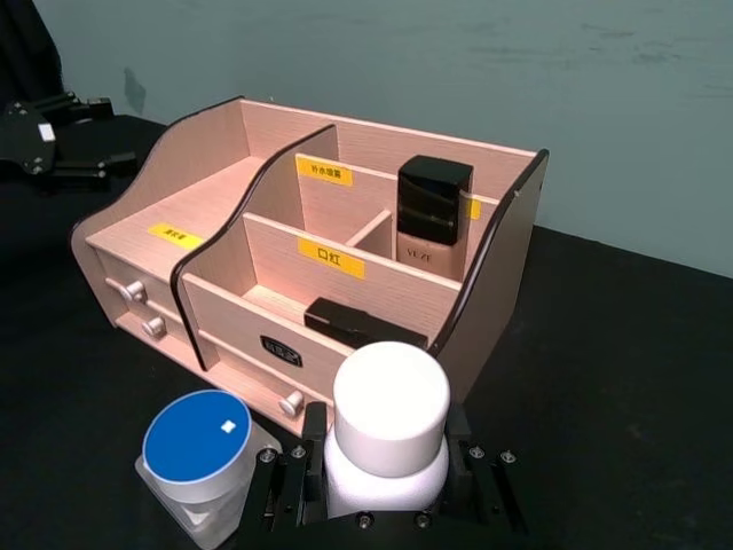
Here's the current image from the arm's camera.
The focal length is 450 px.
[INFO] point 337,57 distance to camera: 52.0 centimeters
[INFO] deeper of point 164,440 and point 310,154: Point 310,154
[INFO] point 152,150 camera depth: 35.4 centimeters
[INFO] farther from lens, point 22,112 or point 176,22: Point 176,22
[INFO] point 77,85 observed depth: 89.6 centimeters
